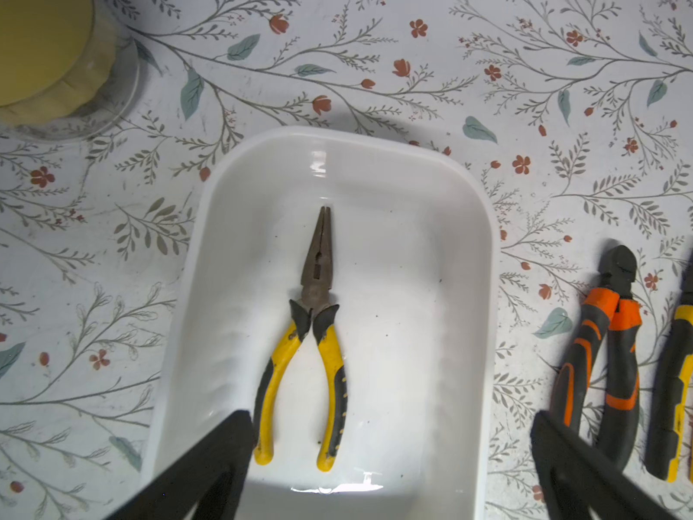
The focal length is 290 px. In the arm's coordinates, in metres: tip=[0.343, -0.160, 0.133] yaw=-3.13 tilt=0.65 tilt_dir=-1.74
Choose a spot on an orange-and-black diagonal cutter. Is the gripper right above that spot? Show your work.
Orange-and-black diagonal cutter: at (611, 318)
Where the gripper would land: (367, 363)
Error right in the picture: about 0.183 m
Error up in the picture: about 0.029 m
Picture right, in the arm's axes = (cos(yaw), sin(yaw)) = (cos(-3.13), sin(-3.13)) = (-1.000, -0.012)
Picture up, in the arm's axes = (-sin(yaw), cos(yaw)) = (0.012, -1.000)
Move = error right * picture right + error up * picture up = 0.183 * (-1.000, -0.012) + 0.029 * (0.012, -1.000) = (-0.183, -0.031) m
Target = tip + move = (0.343, -0.160) + (-0.183, -0.031) = (0.160, -0.191) m
Length of the move = sqrt((-0.183)^2 + (-0.031)^2) = 0.186 m
Lined up (within 0.02 m)? 0.186 >= 0.02, so no
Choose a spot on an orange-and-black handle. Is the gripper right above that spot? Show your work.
Orange-and-black handle: at (620, 417)
Where the gripper would land: (367, 363)
Error right in the picture: about 0.183 m
Error up in the picture: about -0.037 m
Picture right, in the arm's axes = (cos(yaw), sin(yaw)) = (cos(-3.13), sin(-3.13)) = (-1.000, -0.012)
Picture up, in the arm's axes = (-sin(yaw), cos(yaw)) = (0.012, -1.000)
Move = error right * picture right + error up * picture up = 0.183 * (-1.000, -0.012) + (-0.037) * (0.012, -1.000) = (-0.183, 0.035) m
Target = tip + move = (0.343, -0.160) + (-0.183, 0.035) = (0.160, -0.125) m
Length of the move = sqrt((-0.183)^2 + 0.035^2) = 0.186 m
Lined up (within 0.02 m)? 0.186 >= 0.02, so no
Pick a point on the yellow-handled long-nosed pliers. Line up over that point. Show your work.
Yellow-handled long-nosed pliers: at (314, 313)
Where the gripper would land: (367, 363)
Error right in the picture: about -0.038 m
Error up in the picture: about 0.033 m
Picture right, in the arm's axes = (cos(yaw), sin(yaw)) = (cos(-3.13), sin(-3.13)) = (-1.000, -0.012)
Picture up, in the arm's axes = (-sin(yaw), cos(yaw)) = (0.012, -1.000)
Move = error right * picture right + error up * picture up = -0.038 * (-1.000, -0.012) + 0.033 * (0.012, -1.000) = (0.038, -0.033) m
Target = tip + move = (0.343, -0.160) + (0.038, -0.033) = (0.381, -0.193) m
Length of the move = sqrt(0.038^2 + (-0.033)^2) = 0.050 m
Lined up before moving (within 0.02 m)? 0.050 >= 0.02, so no
